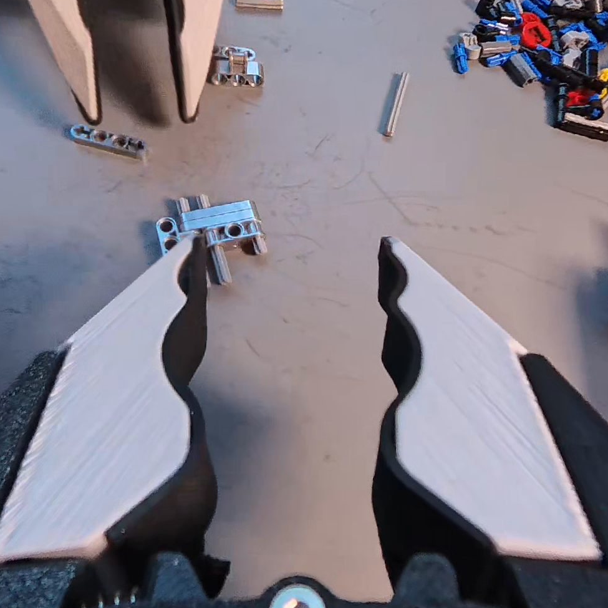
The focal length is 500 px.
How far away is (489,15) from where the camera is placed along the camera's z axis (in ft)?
0.873

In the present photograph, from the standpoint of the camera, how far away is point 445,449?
0.076m

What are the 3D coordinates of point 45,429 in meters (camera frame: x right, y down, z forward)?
(-0.040, 0.019, 0.077)

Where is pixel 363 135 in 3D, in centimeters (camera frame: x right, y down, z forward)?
(2.7, -7.6, 22.7)

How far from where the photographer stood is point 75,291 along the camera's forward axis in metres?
0.180

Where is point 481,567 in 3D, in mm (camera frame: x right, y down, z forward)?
(23, 33, 64)

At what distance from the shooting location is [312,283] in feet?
0.637

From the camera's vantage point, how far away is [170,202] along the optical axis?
20.0 cm

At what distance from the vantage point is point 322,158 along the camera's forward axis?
219 mm

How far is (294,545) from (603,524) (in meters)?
0.112

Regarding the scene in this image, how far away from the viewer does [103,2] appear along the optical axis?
9.31 inches

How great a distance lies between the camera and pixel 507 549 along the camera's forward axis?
0.063 meters

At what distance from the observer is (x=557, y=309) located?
0.671ft
